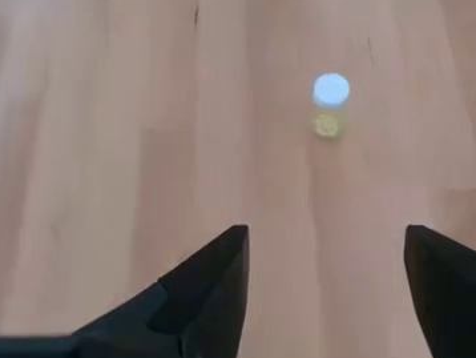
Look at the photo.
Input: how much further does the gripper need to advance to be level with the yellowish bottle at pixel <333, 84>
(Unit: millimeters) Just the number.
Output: 221
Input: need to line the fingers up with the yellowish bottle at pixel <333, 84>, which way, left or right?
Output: right
